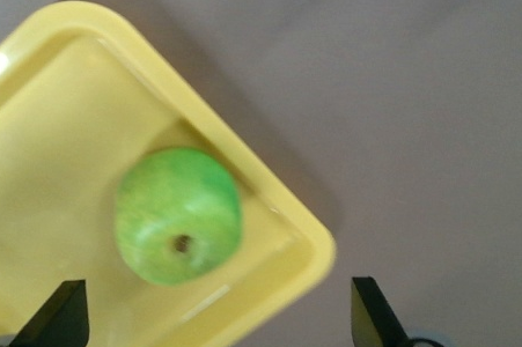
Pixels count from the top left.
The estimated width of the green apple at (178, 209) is 2.7 in.
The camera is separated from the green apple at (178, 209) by 9.4 in.
